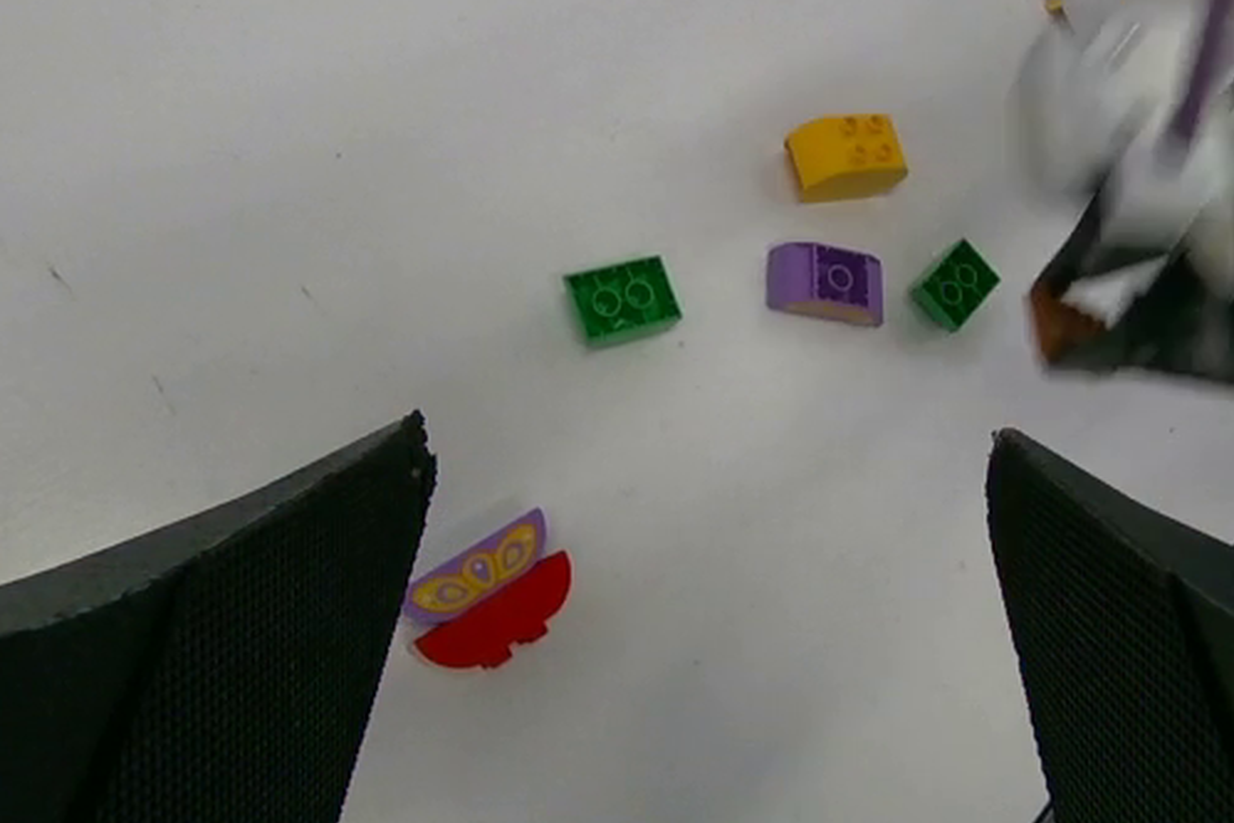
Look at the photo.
[request] To carry the purple brick at (812, 278) over to the green brick at (626, 302), should the arm head toward the left side of the frame?
[reply] yes
[request] To make the purple brick at (812, 278)'s bounding box enclose the green brick at (626, 302) as well, do you extend it on the right or left side?
[reply] left
[request] If I add a logo on one half, which half keeps it off the yellow brick at (839, 154), left or right?
[reply] left
